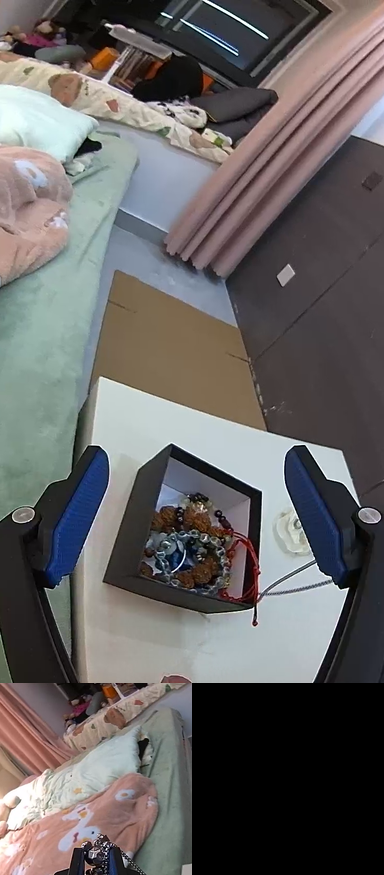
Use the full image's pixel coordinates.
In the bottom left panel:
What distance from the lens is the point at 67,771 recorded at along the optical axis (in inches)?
52.49

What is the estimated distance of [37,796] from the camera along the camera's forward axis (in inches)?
57.66

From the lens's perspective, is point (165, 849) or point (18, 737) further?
point (18, 737)

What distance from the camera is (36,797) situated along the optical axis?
146.1 centimetres

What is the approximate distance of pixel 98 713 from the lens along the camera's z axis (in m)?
2.029

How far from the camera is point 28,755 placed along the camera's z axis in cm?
228.2

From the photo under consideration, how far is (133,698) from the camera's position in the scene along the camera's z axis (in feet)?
5.510

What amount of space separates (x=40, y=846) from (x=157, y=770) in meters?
0.619

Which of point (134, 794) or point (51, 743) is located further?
point (51, 743)

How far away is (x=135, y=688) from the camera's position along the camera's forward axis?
188.2cm

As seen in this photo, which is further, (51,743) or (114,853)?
(51,743)

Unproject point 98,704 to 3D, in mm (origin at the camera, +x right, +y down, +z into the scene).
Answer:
(32, -885, 2311)

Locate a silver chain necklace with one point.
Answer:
[96,874]

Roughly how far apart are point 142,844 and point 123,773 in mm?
392

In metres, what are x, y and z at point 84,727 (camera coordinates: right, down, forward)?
(-0.110, -0.516, 1.991)

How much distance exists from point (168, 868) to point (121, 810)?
0.941 ft

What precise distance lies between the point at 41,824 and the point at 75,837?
0.470m

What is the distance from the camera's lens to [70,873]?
0.296 feet
